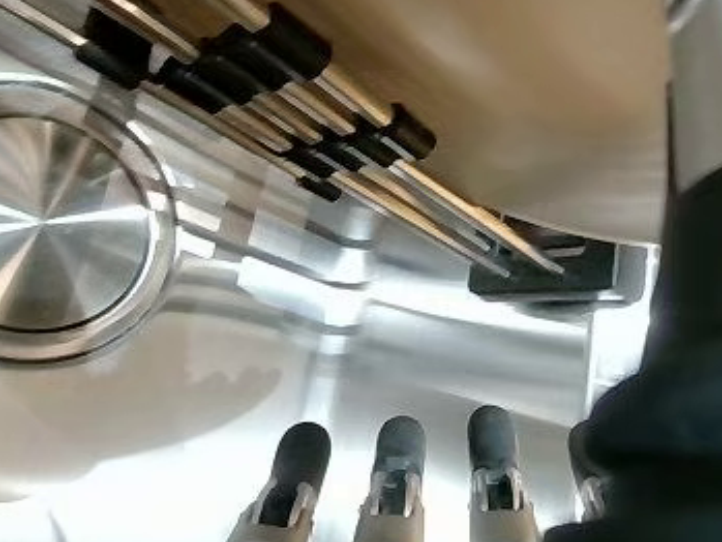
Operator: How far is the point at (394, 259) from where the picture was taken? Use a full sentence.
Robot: The distance between the camera and the point at (394, 259) comes out to 39.9 cm.
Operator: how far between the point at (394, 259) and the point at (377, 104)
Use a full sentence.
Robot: A straight line from the point at (394, 259) to the point at (377, 104) would be 20.8 cm long.
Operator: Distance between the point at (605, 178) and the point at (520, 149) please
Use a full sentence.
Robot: The real-world distance between the point at (605, 178) and the point at (520, 149) is approximately 3.1 cm.
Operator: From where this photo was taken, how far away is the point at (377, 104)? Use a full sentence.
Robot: From the viewpoint of this photo, the point at (377, 104) is 19.7 cm away.
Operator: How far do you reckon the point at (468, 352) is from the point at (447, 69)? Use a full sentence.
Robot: Measured in 3D, the distance from the point at (468, 352) to the point at (447, 69) is 18.3 cm.
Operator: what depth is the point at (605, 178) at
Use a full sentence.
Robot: The image puts the point at (605, 178) at a depth of 21.3 cm.
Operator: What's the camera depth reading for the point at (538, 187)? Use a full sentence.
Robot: The distance between the camera and the point at (538, 187) comes out to 23.0 cm.
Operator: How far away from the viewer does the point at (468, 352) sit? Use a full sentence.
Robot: The camera is separated from the point at (468, 352) by 33.8 cm.
